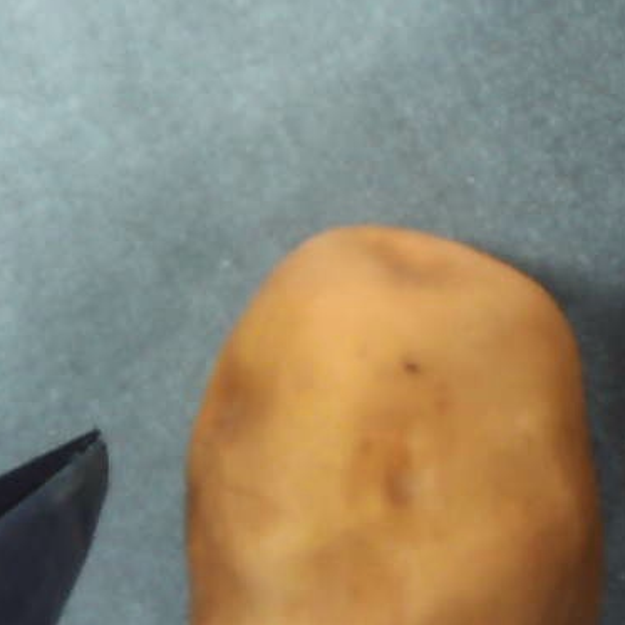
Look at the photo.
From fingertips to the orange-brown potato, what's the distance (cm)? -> roughly 4.1 cm
